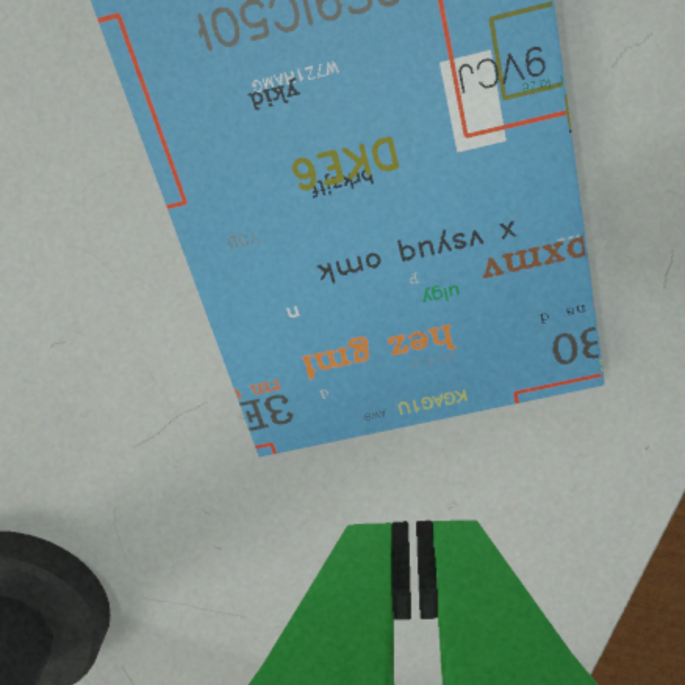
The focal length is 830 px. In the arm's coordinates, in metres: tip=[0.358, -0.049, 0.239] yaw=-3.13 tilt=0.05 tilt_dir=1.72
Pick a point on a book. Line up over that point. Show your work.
Book: at (368, 202)
Where the gripper would land: (394, 160)
Offset right in the picture ~ -0.010 m
Offset up in the picture ~ -0.016 m
Picture right, in the arm's axes = (cos(yaw), sin(yaw)) = (cos(-3.13), sin(-3.13)) = (-1.000, -0.012)
Picture up, in the arm's axes = (-sin(yaw), cos(yaw)) = (0.012, -1.000)
Move = offset right * picture right + offset up * picture up = -0.010 * (-1.000, -0.012) + (-0.016) * (0.012, -1.000) = (0.010, 0.016) m
Target = tip + move = (0.358, -0.049) + (0.010, 0.016) = (0.368, -0.033) m
Distance to move = sqrt(0.010**2 + 0.016**2) = 0.019 m
Lined up already (within 0.02 m)? 0.019 < 0.02, so yes
